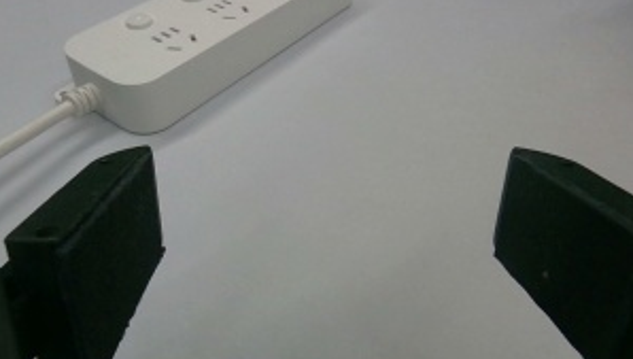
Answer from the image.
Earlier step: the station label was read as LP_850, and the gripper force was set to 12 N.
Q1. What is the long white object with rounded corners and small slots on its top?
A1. It is a power strip.

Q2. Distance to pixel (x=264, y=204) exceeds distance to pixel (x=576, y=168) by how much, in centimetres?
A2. 11.9 centimetres

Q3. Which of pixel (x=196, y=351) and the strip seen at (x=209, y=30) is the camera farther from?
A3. the strip seen at (x=209, y=30)

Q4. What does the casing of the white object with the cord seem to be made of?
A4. It seems to be made of smooth plastic.

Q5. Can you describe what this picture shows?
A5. Two dark gripper fingers are held open over a pale, plain surface, with a white power strip and its cord at the upper left.

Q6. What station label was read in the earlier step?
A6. The station label was read as LP_850.

